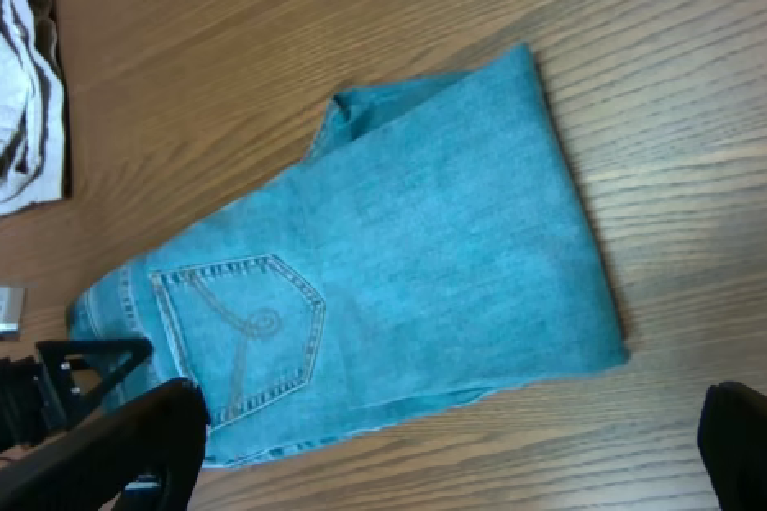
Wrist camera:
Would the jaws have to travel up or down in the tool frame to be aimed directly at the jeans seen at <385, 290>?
Down.

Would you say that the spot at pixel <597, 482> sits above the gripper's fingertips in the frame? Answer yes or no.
No.

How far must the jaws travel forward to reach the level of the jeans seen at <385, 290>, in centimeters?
24.0 cm.

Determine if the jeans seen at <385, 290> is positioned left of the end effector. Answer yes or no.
Yes.

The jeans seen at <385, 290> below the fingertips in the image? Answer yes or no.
No.

